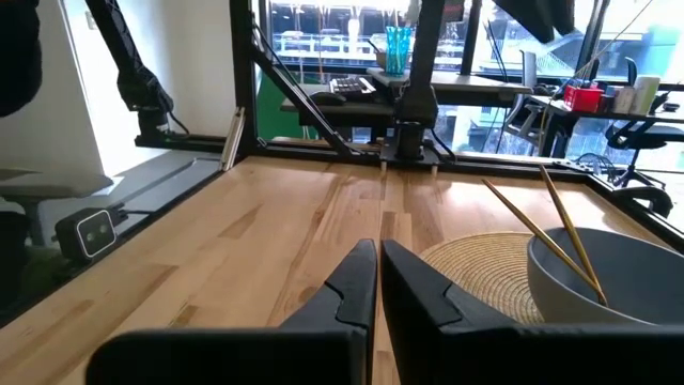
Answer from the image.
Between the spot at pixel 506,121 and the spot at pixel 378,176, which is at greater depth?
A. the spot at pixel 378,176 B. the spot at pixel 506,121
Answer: B
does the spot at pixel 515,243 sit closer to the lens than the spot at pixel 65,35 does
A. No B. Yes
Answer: B
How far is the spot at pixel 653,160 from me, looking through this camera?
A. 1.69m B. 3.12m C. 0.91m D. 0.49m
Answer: B
